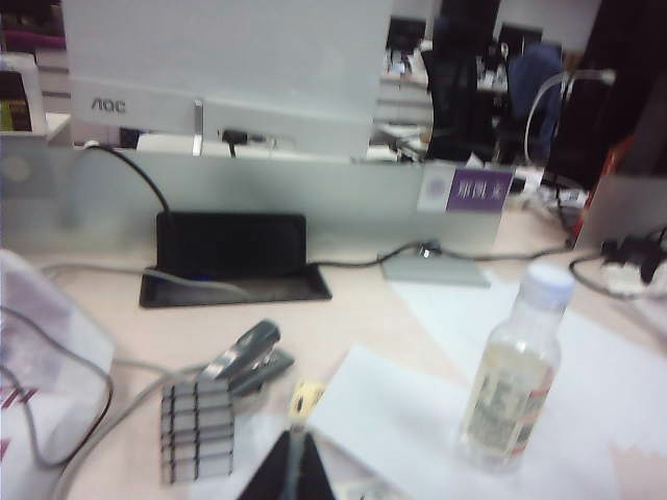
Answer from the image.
> So how far away from us is pixel <501, 274> in this picture? Report lengths in mm.
852 mm
> What's the range from the camera to pixel <62, 402>? Report lengths in mm.
421 mm
> Pixel <279, 403> closer than 700 mm to the lens?
yes
> How far is pixel <583, 320> from pixel <281, 284>? Report lengths in mm.
474 mm
> Depth of pixel <281, 284> from the viewer? Report lengths in mm.
720 mm
